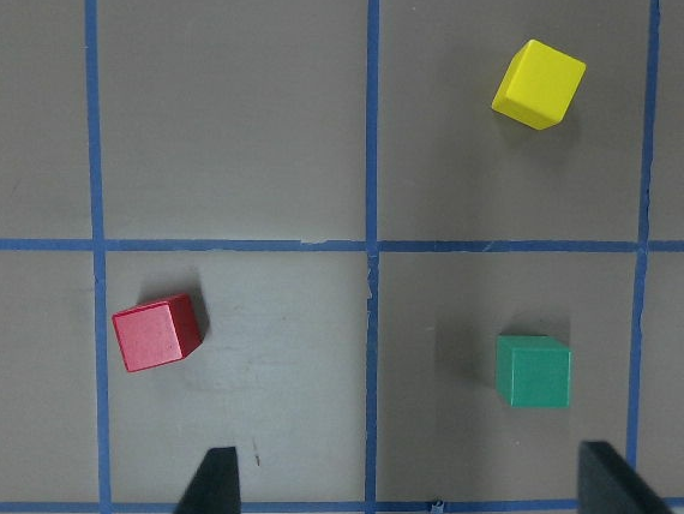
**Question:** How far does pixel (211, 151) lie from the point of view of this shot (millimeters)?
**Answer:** 487 millimetres.

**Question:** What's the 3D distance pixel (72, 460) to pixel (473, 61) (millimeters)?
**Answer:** 503 millimetres.

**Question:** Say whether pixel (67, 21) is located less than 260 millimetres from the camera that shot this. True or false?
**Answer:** False.

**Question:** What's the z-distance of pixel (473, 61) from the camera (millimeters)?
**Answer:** 477 millimetres.

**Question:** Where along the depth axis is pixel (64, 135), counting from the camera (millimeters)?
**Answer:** 487 millimetres.

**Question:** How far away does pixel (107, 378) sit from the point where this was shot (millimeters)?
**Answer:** 505 millimetres.

